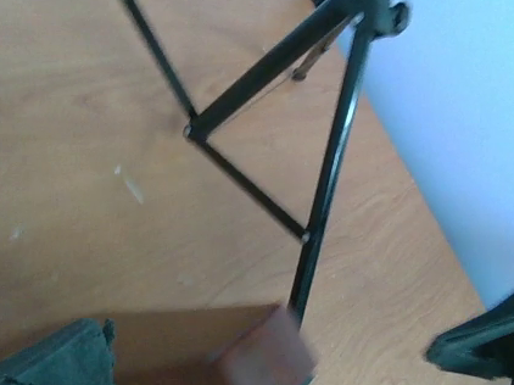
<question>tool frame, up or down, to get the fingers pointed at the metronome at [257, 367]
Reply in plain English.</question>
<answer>Move down.</answer>
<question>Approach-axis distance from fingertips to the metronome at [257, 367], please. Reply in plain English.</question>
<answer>Close to 29 millimeters.</answer>
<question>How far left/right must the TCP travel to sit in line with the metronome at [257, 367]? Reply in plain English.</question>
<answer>It's 20 millimeters left.</answer>
